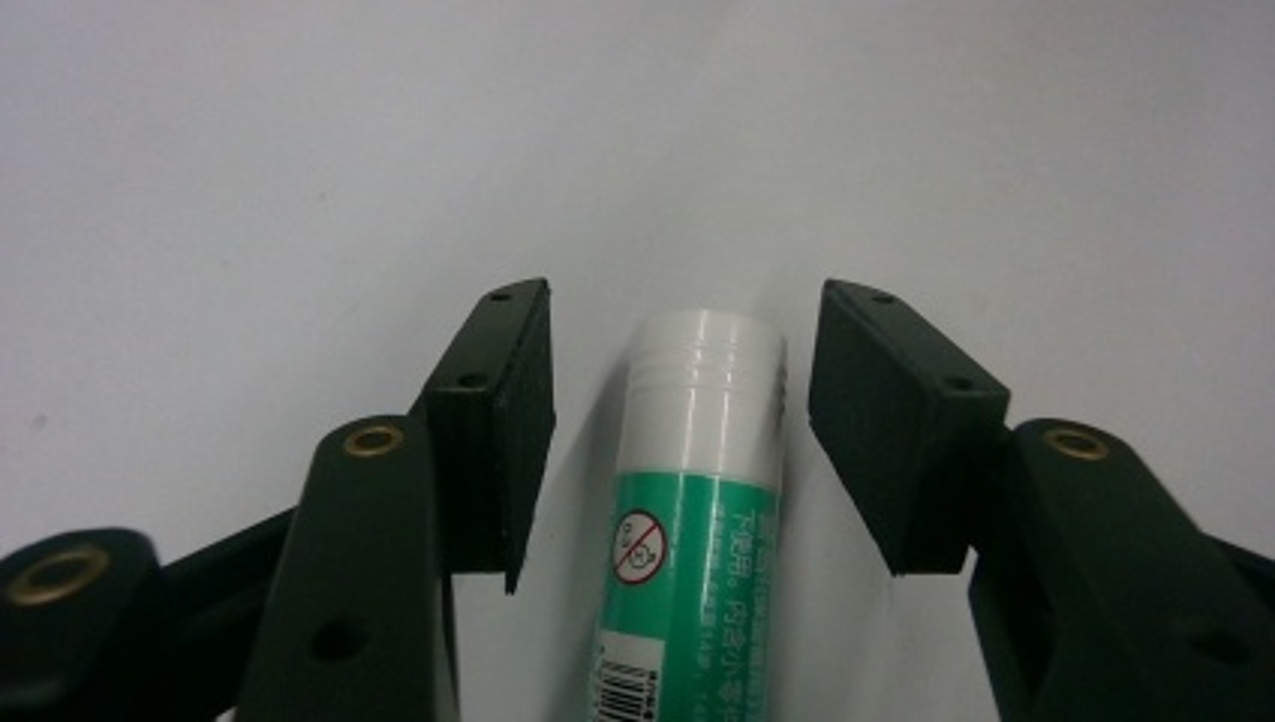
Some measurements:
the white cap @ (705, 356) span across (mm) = 24
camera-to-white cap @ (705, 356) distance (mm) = 99
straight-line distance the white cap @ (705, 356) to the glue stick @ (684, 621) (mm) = 38
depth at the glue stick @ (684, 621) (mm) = 86
